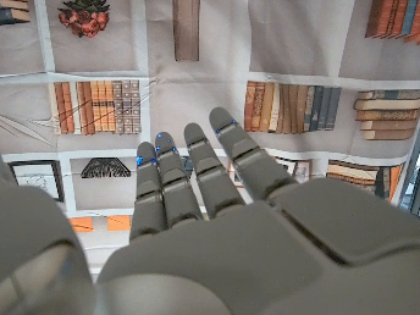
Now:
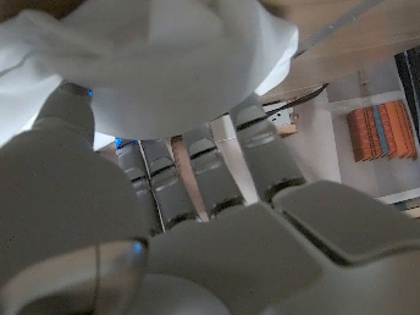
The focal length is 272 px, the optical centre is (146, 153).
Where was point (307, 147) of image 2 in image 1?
[320, 13]
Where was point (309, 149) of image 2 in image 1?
[321, 16]
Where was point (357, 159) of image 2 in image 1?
[367, 34]
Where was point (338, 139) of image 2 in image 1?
[358, 8]
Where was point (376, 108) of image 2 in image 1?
out of view
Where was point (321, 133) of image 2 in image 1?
out of view
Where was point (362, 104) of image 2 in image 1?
out of view
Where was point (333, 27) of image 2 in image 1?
out of view
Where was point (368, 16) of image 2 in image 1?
out of view
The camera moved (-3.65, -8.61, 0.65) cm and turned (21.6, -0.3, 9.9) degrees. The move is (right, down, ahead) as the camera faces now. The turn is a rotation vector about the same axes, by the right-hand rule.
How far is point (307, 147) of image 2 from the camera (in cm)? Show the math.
Match in image 1: (320, 13)
Lens distortion: small, but non-square pixels can throw off triangulation
Depth ~ 61.7 cm
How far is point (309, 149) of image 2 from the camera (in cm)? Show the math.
Match in image 1: (321, 16)
Lens distortion: small, but non-square pixels can throw off triangulation
Depth ~ 61.6 cm
